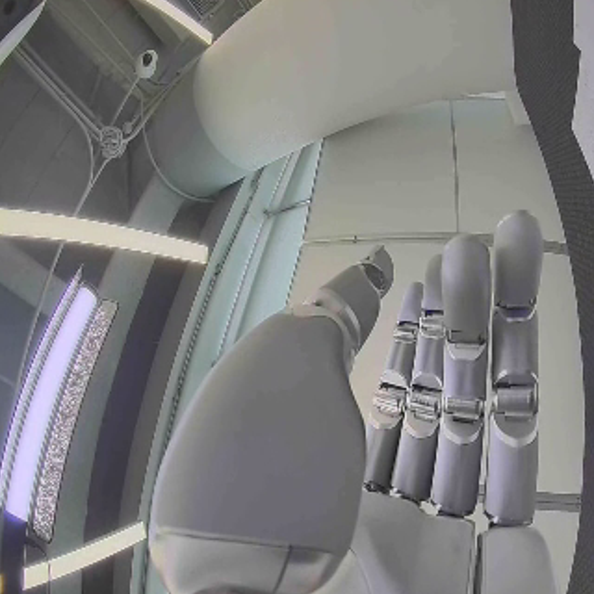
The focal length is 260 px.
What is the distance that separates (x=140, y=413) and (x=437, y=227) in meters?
2.267

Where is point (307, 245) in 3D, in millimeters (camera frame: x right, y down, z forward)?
(60, -258, 1597)

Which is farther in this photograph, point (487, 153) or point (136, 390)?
point (136, 390)

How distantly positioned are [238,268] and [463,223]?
1.568m

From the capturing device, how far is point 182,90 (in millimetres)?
1501

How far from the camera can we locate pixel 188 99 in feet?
4.845

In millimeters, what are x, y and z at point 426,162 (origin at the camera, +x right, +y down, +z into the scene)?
(733, -671, 1320)

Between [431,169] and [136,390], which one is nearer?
[431,169]

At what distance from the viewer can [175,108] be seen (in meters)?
1.544

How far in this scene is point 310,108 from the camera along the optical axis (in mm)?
1224

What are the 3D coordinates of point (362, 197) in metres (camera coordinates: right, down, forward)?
(0.387, -0.496, 1.487)

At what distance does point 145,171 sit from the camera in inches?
68.73

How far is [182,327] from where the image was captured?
1.678 meters

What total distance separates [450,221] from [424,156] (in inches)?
17.11

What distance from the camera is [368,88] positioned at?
3.411 ft

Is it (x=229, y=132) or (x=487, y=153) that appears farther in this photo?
(x=229, y=132)

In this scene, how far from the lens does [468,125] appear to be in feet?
4.078

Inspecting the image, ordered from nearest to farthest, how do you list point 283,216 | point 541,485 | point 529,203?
point 541,485, point 529,203, point 283,216

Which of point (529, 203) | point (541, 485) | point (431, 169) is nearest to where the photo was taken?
point (541, 485)

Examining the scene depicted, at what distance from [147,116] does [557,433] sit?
2838 mm

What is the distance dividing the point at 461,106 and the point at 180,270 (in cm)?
222.6

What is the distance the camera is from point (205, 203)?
1984 mm

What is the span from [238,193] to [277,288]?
0.638 metres
